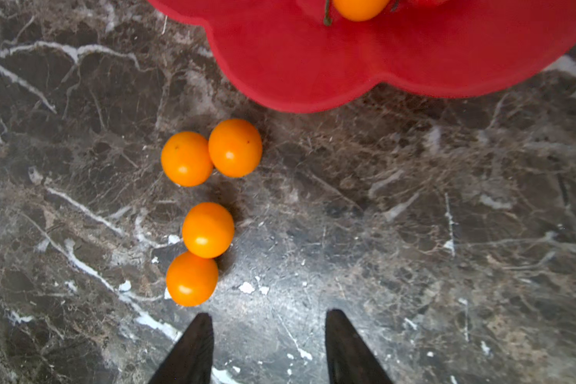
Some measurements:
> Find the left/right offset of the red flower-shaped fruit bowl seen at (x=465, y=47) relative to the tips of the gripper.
Best guess: 0.086 meters right.
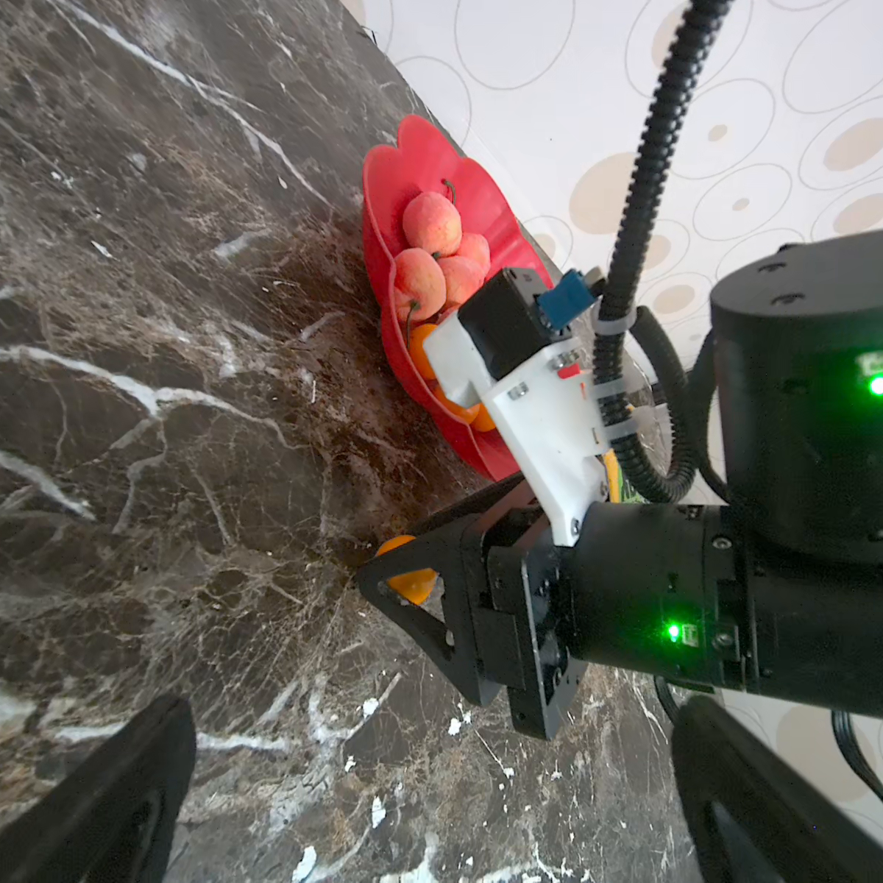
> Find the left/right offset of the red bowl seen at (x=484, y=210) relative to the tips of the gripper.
Best guess: 0.044 meters right.
